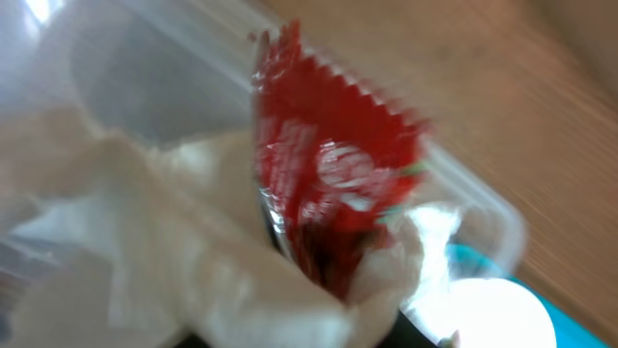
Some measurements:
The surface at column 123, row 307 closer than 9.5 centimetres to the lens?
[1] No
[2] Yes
[1]
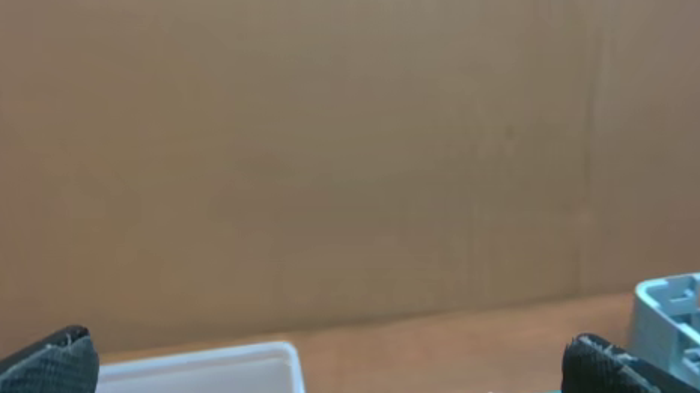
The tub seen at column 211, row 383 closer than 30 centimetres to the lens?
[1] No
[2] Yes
[1]
